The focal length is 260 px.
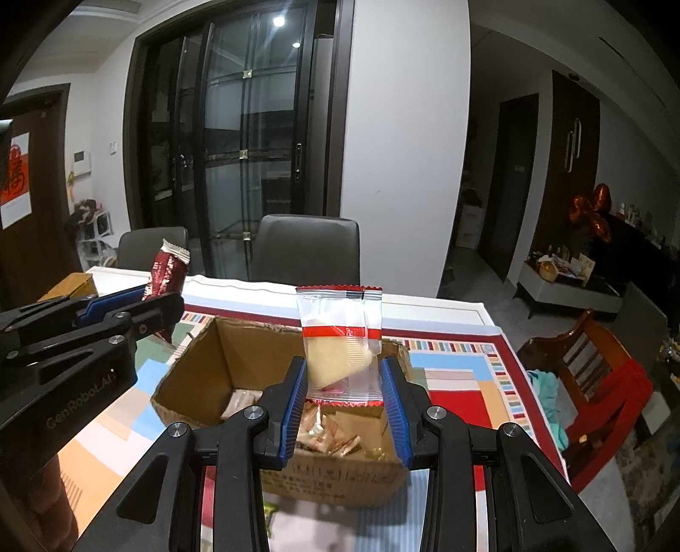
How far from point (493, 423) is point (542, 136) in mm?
2605

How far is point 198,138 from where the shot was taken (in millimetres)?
1213

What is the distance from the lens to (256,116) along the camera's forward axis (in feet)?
3.810

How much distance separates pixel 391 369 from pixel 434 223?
130.7cm

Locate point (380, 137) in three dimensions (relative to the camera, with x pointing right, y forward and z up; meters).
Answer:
(0.172, 1.081, 0.733)

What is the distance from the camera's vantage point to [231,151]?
4.170 ft

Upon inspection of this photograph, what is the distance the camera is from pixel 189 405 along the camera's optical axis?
234 mm

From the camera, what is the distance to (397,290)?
1483 mm

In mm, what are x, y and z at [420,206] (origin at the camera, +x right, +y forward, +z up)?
(388, 1233, 432)

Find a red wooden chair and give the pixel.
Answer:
(595,382)

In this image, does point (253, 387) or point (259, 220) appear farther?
point (259, 220)

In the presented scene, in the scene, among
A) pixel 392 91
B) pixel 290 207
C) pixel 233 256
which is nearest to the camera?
pixel 392 91

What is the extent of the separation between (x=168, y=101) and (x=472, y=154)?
360.1cm

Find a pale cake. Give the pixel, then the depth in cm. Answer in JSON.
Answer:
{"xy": [340, 340], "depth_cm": 11.7}

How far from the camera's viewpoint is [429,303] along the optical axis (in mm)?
641

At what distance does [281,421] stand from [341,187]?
1.285 m

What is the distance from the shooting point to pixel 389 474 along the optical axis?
162 millimetres

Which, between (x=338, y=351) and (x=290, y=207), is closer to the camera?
(x=338, y=351)

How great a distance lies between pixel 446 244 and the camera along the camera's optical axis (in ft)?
4.316
